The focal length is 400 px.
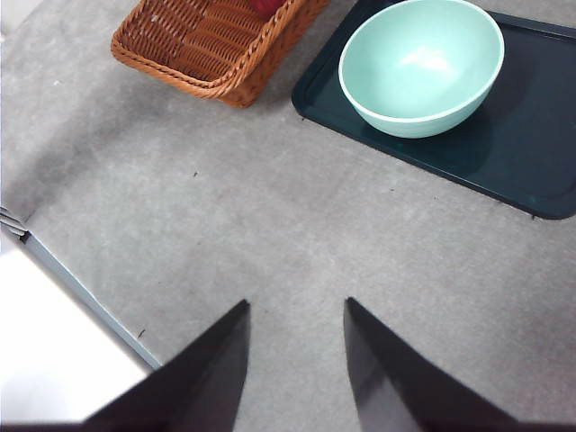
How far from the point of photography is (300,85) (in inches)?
16.05

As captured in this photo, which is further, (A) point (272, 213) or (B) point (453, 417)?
(A) point (272, 213)

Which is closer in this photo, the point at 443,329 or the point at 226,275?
the point at 443,329

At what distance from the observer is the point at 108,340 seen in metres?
0.366

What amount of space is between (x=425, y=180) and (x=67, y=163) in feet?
1.322

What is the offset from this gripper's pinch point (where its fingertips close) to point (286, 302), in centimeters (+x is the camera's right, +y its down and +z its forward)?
(-0.8, 4.1, 20.1)

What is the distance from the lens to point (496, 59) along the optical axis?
292 millimetres

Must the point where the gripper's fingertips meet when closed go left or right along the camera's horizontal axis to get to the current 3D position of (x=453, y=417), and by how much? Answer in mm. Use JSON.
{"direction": "right", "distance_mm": 25}

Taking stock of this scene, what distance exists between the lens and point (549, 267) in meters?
0.277

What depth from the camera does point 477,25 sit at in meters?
0.317

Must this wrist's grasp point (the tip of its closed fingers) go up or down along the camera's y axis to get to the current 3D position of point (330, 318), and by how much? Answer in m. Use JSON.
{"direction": "down", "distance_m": 0.049}

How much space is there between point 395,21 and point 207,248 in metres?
0.258

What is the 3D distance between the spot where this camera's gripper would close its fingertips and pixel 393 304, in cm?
19.4

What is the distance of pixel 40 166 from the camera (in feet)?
1.620

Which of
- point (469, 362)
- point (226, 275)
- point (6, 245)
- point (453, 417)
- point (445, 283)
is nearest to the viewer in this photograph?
point (453, 417)

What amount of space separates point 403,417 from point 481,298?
23.8 centimetres

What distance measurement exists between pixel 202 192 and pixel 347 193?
145 mm

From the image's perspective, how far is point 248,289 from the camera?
340 millimetres

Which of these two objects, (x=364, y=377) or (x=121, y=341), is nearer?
(x=364, y=377)

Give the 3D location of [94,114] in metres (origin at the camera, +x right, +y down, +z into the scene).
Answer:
(-0.245, -0.123, 0.500)

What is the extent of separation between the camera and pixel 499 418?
0.219ft

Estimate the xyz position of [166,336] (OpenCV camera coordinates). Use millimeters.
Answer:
(-110, 104, 348)

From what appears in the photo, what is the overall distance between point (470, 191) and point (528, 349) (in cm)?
11.9

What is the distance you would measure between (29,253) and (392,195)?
38.8 centimetres

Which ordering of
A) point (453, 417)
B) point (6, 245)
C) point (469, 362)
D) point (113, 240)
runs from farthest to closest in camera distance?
point (6, 245), point (113, 240), point (469, 362), point (453, 417)

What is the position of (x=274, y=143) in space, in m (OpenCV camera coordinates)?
(-0.021, -0.070, 0.395)

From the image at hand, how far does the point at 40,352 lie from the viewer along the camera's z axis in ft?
1.259
